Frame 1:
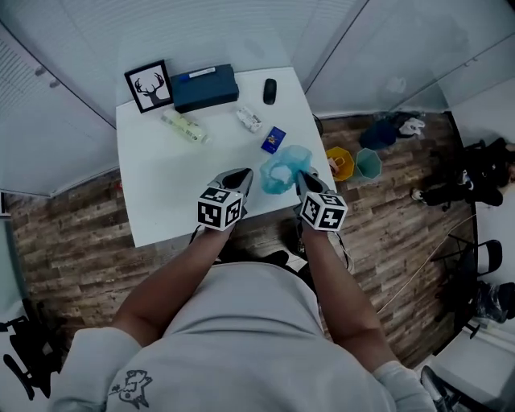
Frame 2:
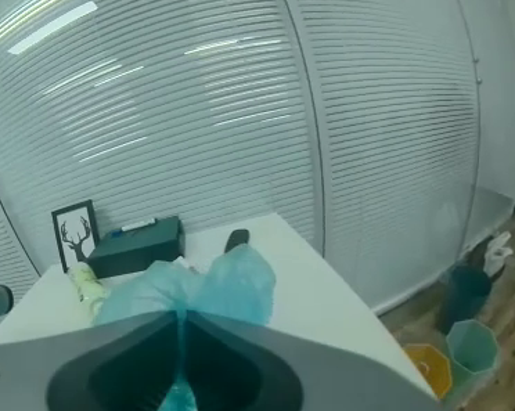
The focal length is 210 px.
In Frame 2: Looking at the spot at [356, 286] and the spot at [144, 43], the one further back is the spot at [356, 286].
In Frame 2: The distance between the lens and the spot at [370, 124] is sixty-nine centimetres.
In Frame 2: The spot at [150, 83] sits forty-six centimetres from the camera.
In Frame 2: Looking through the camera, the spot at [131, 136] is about forty-eight centimetres away.
